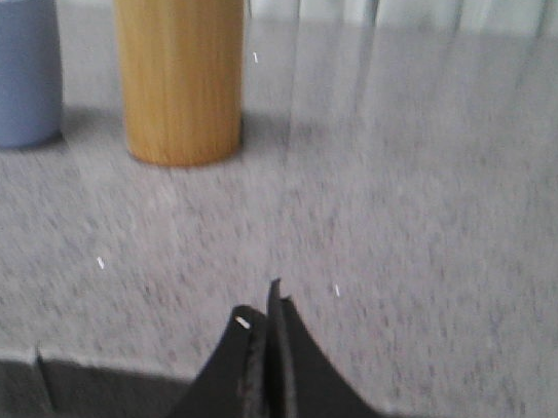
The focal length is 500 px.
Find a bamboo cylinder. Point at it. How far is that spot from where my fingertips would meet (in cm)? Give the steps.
Where the fingertips would meet: at (267, 342), depth ≈ 11.7 cm
Bamboo cylinder: at (178, 67), depth ≈ 29.4 cm
Ahead = object depth - fingertip depth = 29.4 - 11.7 = 17.7 cm
Right of the fingertips ≈ -4.7 cm
Down from the fingertips ≈ -11.1 cm
Distance = √(ahead² + right² + down²) = √(17.7² + (-4.7)² + (-11.1)²) = 21.4 cm
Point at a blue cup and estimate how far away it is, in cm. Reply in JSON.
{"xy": [0, 67], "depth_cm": 31.0}
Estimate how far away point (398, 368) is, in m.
0.199
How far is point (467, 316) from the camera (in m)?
0.224
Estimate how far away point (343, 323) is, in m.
0.219
